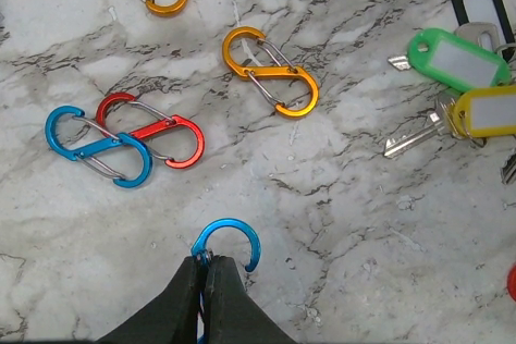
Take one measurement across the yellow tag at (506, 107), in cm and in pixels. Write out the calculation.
True size ≈ 2.2 cm
Edge pixels: (505, 86), (509, 134)
Size in pixels = √((509 - 505)² + (134 - 86)²) = 48 px
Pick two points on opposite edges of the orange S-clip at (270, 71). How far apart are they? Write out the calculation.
True size ≈ 5.1 cm
Edge pixels: (229, 34), (311, 109)
Size in pixels = √((311 - 229)² + (109 - 34)²) = 111 px
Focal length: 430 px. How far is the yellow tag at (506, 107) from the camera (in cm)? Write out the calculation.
Distance = focal length · true size / size in pixels = 430 · 2.2 / 48 = 19.7 cm
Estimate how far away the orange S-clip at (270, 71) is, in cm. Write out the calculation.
Distance = focal length · true size / size in pixels = 430 · 5.1 / 111 = 19.8 cm
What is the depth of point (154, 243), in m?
0.192
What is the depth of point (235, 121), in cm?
19.6
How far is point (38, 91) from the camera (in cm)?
19.3
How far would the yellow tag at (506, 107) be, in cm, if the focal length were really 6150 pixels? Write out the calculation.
Distance = focal length · true size / size in pixels = 6150 · 2.2 / 48 = 281.9 cm
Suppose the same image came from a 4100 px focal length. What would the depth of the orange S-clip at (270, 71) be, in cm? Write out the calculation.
Distance = focal length · true size / size in pixels = 4100 · 5.1 / 111 = 188.4 cm
